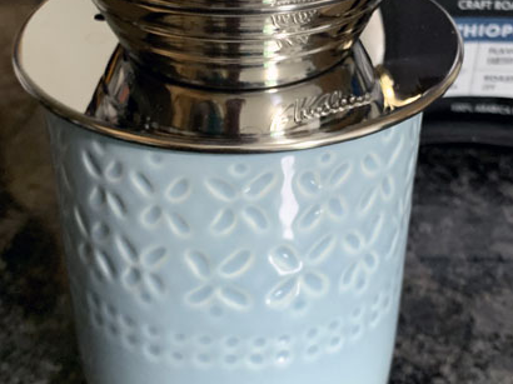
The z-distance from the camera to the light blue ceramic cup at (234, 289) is 12.6 in.
